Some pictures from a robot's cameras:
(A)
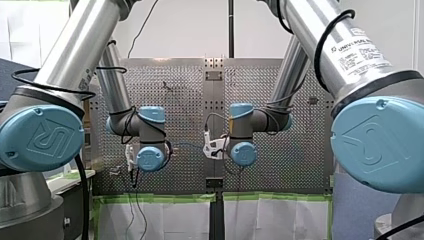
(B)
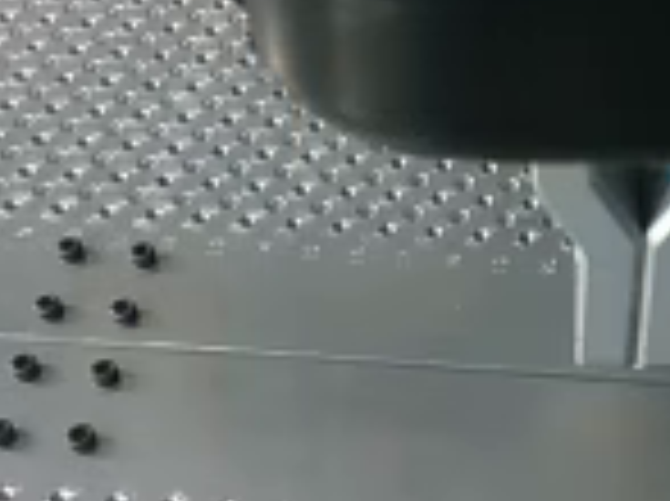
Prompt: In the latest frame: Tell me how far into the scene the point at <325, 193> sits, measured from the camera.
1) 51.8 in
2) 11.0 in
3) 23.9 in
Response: 3

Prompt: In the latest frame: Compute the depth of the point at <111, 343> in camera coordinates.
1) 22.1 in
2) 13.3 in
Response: 1

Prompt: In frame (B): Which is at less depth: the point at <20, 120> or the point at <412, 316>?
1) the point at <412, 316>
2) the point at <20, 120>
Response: 1

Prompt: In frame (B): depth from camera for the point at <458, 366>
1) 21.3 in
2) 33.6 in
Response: 1

